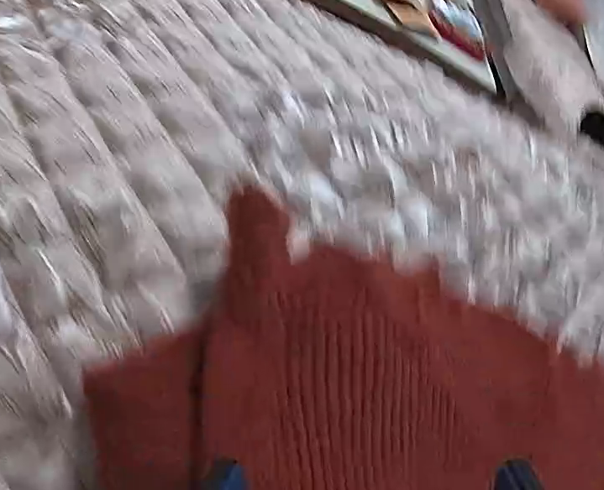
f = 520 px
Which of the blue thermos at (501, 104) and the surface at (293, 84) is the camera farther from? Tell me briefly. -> I can't spot any blue thermos.
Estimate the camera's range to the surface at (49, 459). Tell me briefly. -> 12.6 centimeters or so.
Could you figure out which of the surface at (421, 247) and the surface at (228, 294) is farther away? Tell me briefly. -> The surface at (421, 247) sits farther back.
